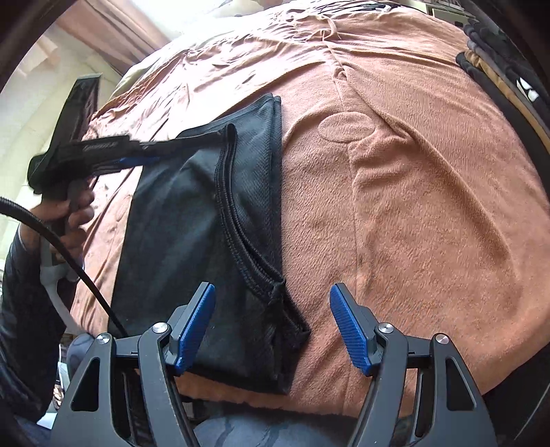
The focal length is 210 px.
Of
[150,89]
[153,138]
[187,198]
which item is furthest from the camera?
[150,89]

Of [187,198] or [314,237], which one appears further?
[187,198]

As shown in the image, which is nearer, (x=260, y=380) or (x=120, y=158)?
(x=260, y=380)

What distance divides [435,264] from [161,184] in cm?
30.5

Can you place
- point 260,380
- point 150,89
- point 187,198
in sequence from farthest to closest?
1. point 150,89
2. point 187,198
3. point 260,380

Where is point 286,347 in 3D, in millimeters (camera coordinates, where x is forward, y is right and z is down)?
(122, 9, 75)

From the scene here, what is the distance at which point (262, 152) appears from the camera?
0.610 ft

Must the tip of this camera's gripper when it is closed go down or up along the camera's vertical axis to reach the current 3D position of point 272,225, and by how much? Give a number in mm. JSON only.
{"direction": "up", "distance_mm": 41}

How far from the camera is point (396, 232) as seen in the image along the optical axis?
0.419 feet

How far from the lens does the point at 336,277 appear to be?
135mm

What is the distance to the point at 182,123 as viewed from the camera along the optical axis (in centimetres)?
34.5

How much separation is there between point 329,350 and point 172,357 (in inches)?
3.76

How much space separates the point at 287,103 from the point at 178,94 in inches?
16.28

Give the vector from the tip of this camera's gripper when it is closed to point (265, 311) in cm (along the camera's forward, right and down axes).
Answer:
(0.3, -0.6, 1.6)

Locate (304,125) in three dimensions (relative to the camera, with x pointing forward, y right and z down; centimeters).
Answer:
(19.5, 3.2, -10.7)

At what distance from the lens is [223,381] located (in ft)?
0.417

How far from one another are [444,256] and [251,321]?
140 millimetres

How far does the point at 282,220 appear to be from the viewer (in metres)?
0.168

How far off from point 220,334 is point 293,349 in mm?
56

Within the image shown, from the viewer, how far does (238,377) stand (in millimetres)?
120

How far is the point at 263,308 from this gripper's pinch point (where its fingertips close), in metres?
0.017

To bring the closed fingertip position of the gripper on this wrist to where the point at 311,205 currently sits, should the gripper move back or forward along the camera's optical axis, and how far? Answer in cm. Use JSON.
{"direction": "forward", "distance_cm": 3.4}

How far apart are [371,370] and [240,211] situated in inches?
5.79

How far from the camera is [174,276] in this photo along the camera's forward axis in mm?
187

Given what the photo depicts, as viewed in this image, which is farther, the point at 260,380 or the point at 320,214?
the point at 320,214

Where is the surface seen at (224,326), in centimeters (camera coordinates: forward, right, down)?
(14.4, -3.6, 7.1)

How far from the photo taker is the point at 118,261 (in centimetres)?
25.8
